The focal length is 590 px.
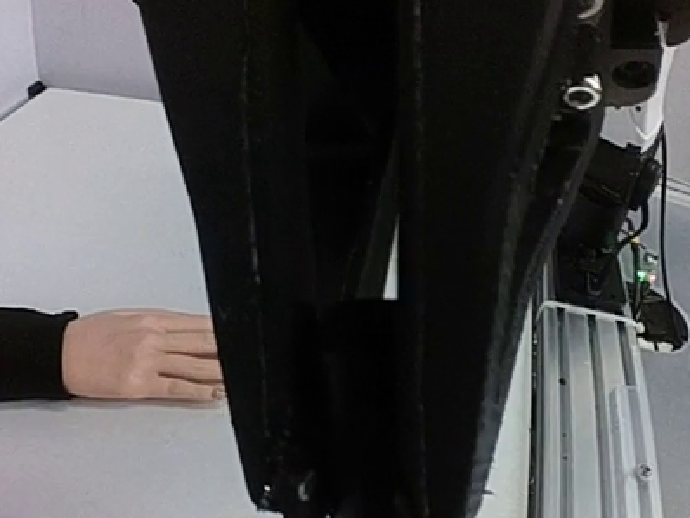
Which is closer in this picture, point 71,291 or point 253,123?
point 253,123

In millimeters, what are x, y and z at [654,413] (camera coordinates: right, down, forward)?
(245, 122, 413)

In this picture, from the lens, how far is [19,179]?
0.605m

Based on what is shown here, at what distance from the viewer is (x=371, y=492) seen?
0.063 meters

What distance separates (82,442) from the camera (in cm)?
36.5

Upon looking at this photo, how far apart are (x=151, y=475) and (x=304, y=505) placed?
1.109ft

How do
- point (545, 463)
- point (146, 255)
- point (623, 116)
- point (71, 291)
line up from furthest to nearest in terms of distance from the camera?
point (146, 255) → point (71, 291) → point (623, 116) → point (545, 463)

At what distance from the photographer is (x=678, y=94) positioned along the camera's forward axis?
25.07 inches

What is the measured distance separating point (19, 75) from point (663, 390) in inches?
36.79

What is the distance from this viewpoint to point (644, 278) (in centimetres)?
53.5

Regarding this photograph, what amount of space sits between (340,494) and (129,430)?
1.181 ft

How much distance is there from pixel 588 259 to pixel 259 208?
1.782 ft

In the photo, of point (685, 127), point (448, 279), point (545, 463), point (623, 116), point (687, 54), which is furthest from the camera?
point (685, 127)

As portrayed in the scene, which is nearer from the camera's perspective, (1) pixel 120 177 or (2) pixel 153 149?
(1) pixel 120 177

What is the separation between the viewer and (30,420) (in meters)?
0.373

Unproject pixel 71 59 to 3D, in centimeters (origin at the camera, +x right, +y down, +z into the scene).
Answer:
(-42.3, -30.7, 81.3)

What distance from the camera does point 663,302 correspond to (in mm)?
520

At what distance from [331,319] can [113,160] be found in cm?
65.5

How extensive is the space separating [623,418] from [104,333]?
0.391 m

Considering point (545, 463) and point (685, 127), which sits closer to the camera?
point (545, 463)

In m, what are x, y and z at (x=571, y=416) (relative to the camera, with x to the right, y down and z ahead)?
(0.168, 0.118, 0.408)

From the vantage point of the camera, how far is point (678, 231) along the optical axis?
2.086 ft

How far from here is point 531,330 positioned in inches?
19.45
